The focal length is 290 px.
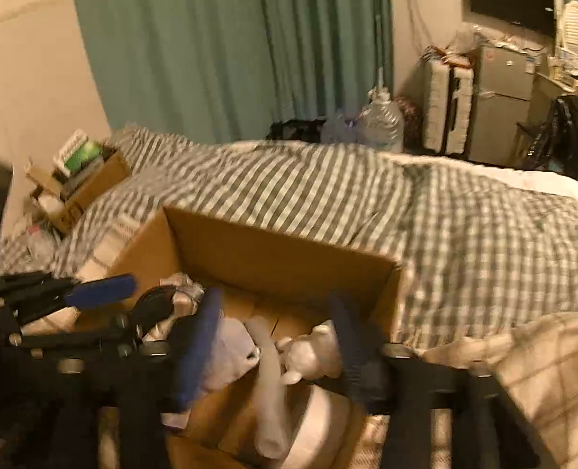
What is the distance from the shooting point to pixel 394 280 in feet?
0.681

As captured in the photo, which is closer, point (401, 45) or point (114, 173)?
point (114, 173)

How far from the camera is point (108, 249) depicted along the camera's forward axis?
300 millimetres

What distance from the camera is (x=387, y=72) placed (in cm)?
180.2

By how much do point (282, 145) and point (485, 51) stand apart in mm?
1613

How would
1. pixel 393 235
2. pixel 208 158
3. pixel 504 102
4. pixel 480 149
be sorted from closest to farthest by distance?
pixel 393 235 < pixel 208 158 < pixel 504 102 < pixel 480 149

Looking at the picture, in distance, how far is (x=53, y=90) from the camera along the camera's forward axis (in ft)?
1.666

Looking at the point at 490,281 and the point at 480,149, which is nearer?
the point at 490,281

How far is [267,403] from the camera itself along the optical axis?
213 mm

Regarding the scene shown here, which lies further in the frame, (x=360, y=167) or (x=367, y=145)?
(x=367, y=145)

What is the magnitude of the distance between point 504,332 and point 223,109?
1.583 m

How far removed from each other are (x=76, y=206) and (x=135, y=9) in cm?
83.9

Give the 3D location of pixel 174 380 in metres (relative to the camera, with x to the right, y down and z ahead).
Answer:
(-0.032, 0.042, 0.072)

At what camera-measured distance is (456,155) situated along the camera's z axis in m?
1.647

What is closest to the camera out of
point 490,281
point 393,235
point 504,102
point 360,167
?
point 490,281

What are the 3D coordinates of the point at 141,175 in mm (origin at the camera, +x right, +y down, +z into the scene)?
(-234, -92, 417)

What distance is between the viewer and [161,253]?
0.269 m

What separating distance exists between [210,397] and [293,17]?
2.273 m

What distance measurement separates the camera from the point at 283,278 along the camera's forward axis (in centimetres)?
26.9

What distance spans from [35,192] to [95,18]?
61.7 cm

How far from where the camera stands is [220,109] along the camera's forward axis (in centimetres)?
143.5

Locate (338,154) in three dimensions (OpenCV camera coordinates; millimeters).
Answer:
(81, -129, 458)

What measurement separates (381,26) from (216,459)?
2283 millimetres
